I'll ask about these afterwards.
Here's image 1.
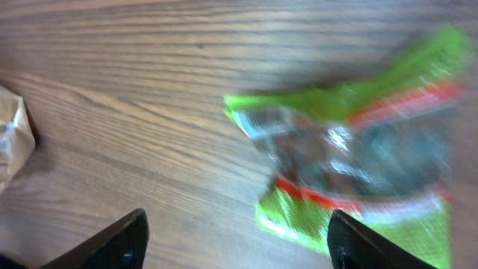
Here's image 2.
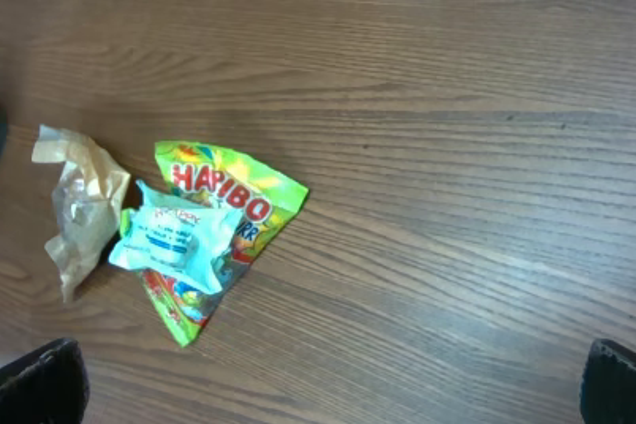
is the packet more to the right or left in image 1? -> right
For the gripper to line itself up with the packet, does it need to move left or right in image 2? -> left
